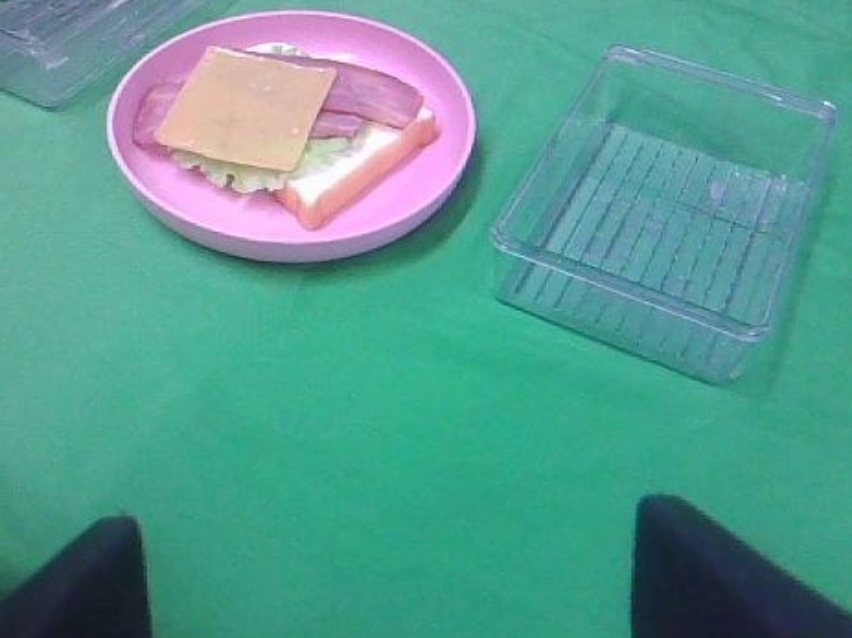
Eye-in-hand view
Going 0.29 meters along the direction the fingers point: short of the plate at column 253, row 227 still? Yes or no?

yes

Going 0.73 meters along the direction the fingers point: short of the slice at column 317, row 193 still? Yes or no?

no

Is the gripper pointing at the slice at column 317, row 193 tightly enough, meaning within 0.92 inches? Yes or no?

no

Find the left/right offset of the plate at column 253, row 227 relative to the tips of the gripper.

left by 5.8 centimeters

